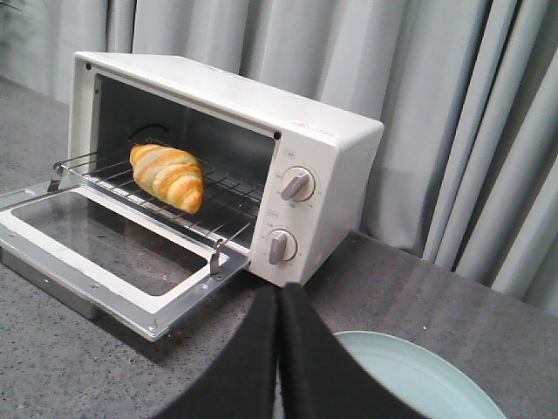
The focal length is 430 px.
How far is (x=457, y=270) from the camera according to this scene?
69.6cm

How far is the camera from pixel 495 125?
1.995 feet

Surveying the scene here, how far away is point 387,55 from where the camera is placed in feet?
2.194

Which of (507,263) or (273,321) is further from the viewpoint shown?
(507,263)

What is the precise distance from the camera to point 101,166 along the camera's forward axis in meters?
0.599

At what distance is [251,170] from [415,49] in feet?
1.034

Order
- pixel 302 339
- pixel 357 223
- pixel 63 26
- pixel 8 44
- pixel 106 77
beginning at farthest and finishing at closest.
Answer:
1. pixel 8 44
2. pixel 63 26
3. pixel 357 223
4. pixel 106 77
5. pixel 302 339

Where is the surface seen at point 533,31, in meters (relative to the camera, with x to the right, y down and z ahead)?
(0.330, -0.221, 0.566)

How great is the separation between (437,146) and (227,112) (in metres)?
0.360

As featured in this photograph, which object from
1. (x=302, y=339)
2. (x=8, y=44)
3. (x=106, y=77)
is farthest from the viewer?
(x=8, y=44)

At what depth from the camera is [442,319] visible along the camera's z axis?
0.555m

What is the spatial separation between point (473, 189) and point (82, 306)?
54.3 cm

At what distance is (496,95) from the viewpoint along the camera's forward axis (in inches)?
23.59

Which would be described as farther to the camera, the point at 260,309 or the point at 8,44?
the point at 8,44

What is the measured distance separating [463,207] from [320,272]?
0.814ft

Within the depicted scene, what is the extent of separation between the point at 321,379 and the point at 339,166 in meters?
0.374

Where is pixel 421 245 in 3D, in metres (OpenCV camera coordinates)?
(0.234, 0.076, 0.720)

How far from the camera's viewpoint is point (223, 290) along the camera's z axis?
0.500 m

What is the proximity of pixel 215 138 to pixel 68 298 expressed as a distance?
35.6 cm

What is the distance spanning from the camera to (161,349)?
1.298ft

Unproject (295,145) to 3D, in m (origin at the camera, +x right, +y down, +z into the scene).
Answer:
(0.013, -0.056, 0.432)

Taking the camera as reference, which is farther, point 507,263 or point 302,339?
point 507,263

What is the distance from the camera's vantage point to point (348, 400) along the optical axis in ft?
0.210
